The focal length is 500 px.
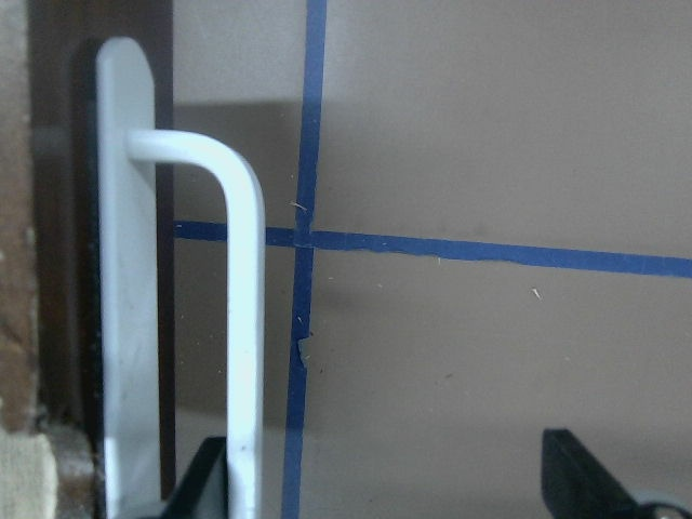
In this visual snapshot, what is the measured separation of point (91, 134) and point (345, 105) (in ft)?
0.515

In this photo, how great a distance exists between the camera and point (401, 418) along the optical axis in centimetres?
27.4

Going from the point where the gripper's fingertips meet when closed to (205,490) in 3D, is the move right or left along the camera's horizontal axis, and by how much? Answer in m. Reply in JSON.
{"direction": "left", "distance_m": 0.045}

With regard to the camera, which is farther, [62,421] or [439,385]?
[439,385]

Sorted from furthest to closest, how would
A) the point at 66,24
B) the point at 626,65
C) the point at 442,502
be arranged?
the point at 442,502
the point at 626,65
the point at 66,24

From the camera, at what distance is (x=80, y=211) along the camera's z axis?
0.121 meters

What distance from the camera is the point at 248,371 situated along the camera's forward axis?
0.127 m

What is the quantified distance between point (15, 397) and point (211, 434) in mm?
183

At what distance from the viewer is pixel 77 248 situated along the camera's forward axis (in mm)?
120

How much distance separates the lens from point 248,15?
0.259 m

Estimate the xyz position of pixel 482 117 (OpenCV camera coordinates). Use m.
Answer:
(0.066, -0.071, 0.254)

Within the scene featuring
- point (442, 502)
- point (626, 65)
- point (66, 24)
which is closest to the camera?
point (66, 24)

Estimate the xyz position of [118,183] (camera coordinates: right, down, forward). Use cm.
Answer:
(-5.9, -1.8, 12.6)

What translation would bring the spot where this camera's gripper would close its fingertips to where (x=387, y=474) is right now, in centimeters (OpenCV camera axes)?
(0.9, 6.1, 11.8)

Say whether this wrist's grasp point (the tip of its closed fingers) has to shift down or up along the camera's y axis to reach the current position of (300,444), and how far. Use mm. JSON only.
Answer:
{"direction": "down", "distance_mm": 46}

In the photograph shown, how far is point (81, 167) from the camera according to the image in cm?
12.1

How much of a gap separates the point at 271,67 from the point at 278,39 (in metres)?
0.015

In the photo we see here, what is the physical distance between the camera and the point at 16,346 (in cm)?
11.2

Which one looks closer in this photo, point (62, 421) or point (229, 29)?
point (62, 421)

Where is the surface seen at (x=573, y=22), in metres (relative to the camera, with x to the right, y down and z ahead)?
(0.109, -0.116, 0.246)

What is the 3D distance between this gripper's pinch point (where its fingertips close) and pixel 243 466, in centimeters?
5.0

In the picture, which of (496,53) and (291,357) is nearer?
(496,53)

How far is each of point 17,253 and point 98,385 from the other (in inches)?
1.53

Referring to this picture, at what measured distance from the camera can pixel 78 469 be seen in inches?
4.83

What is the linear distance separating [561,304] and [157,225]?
0.672 feet

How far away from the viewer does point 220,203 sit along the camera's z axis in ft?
0.889

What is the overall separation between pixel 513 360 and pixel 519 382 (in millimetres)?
12
